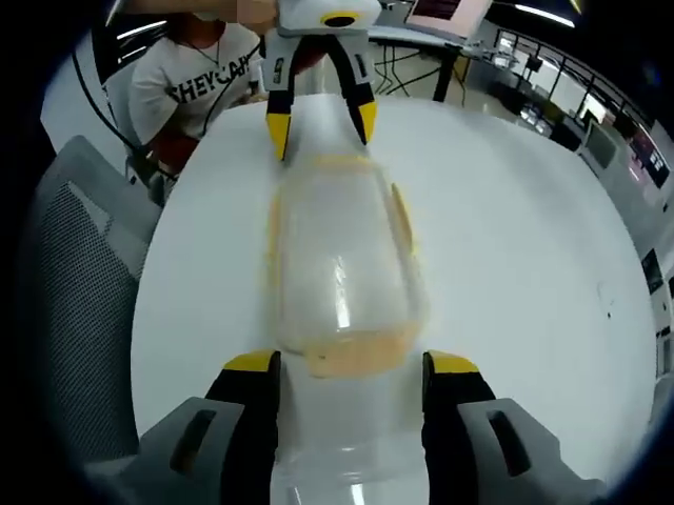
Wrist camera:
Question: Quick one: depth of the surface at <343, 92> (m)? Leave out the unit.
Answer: 0.184

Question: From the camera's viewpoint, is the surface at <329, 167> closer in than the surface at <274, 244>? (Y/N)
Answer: N

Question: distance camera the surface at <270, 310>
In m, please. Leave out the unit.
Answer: 0.151

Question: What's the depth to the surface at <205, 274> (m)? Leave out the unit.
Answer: 0.162

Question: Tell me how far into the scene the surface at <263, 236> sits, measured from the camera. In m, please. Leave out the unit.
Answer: 0.182

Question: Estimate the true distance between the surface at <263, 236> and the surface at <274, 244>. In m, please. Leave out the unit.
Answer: 0.014

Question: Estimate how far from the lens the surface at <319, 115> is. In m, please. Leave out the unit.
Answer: 0.296

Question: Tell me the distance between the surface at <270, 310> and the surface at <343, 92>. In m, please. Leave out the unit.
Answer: 0.217

